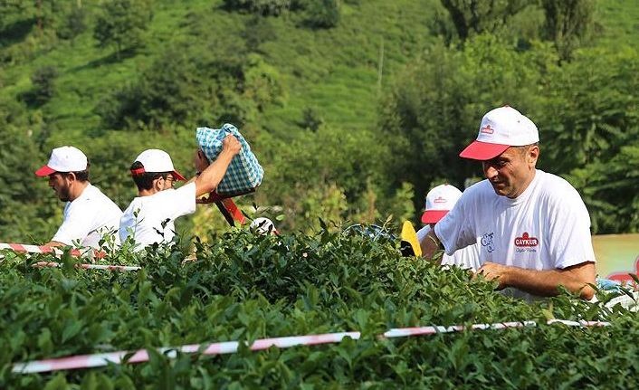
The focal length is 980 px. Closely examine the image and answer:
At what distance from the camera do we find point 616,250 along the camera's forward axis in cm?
1152

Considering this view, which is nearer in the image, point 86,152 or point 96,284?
point 96,284

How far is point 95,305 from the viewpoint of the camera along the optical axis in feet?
9.42

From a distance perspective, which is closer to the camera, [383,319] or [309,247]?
[383,319]

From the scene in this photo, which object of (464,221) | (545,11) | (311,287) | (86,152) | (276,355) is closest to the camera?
(276,355)

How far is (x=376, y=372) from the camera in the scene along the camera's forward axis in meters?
3.05

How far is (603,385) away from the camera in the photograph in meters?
3.24

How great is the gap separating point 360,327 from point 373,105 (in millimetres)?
63320

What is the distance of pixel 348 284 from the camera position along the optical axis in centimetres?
376

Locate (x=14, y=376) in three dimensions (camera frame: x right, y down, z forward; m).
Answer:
(-0.78, 0.47, 2.52)

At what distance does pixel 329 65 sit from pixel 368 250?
234 feet

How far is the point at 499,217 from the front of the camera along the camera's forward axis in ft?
16.8

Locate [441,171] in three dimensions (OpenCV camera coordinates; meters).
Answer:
(4.31, -0.83, 34.78)

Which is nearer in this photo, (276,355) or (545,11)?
(276,355)

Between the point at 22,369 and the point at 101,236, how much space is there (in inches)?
179

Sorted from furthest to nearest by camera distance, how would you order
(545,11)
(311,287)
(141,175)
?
(545,11), (141,175), (311,287)

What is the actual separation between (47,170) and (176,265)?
4.22 meters

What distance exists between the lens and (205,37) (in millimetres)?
77375

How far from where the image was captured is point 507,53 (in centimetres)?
4544

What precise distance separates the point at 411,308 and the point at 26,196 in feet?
85.4

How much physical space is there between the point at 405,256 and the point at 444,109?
30530 mm

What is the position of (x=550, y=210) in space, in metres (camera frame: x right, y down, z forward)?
(1.14, 0.08, 4.86)

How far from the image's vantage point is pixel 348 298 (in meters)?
3.70
